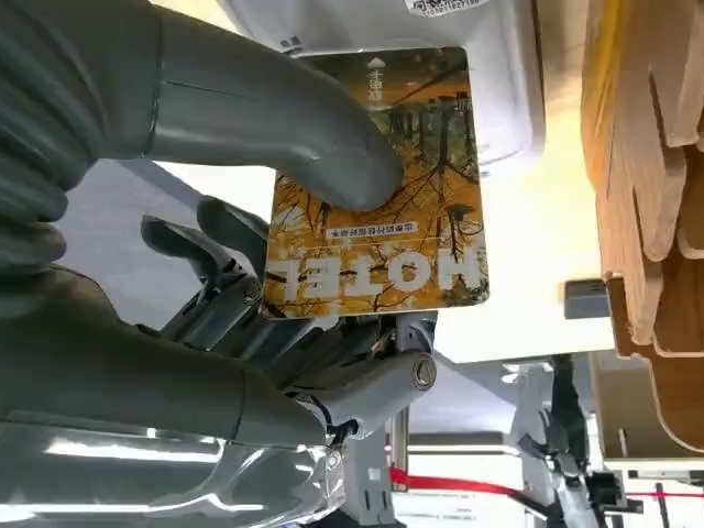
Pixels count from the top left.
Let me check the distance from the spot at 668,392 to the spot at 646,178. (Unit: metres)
0.066 metres.

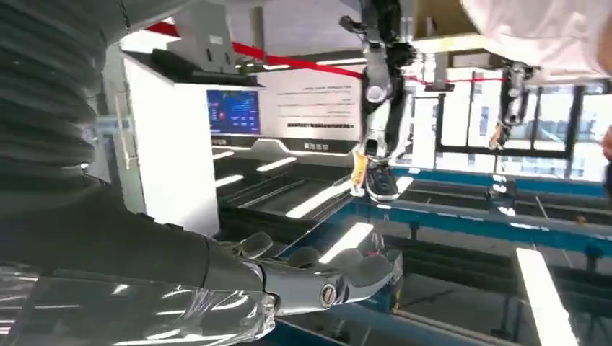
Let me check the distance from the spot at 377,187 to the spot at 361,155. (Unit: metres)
0.226 metres.

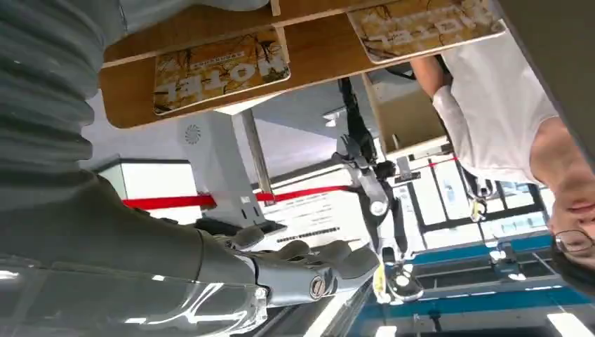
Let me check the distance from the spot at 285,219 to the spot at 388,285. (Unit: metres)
6.959 metres.

